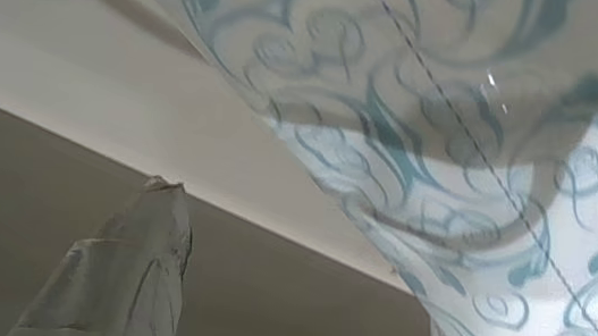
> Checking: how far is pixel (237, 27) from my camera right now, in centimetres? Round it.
15 centimetres.
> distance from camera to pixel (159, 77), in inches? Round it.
9 inches.
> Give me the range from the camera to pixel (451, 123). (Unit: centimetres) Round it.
15 centimetres.
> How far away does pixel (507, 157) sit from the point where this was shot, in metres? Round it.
0.15 metres.
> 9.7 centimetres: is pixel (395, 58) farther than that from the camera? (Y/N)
Y.
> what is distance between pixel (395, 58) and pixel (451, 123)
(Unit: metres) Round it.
0.02 metres.
